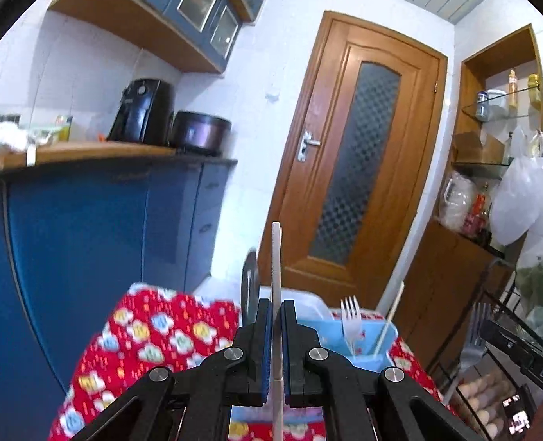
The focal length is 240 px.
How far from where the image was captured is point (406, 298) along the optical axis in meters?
1.160

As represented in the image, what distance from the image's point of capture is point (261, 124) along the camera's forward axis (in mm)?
1348

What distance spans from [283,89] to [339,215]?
827mm

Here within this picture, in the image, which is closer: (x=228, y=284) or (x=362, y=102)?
(x=362, y=102)

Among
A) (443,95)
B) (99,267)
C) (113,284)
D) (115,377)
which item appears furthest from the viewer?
(443,95)

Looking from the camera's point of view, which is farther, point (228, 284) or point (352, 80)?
point (228, 284)

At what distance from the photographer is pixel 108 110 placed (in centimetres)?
85.8

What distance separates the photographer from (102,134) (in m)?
0.874

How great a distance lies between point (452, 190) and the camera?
1.008m

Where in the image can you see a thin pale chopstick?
(276,265)

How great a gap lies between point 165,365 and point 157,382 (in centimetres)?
28.1

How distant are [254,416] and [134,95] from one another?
1027 mm

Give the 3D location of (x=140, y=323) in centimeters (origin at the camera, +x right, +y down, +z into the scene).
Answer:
(-21.8, 16.3, 32.7)

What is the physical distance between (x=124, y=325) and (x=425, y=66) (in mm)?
1865

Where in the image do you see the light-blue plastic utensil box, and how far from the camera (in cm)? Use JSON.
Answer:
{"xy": [366, 347], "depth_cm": 27.0}

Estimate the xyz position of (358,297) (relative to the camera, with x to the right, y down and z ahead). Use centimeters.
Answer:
(57.7, 50.6, 147.0)

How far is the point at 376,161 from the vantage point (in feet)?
4.256

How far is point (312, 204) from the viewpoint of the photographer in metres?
1.404

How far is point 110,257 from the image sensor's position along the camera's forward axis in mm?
558
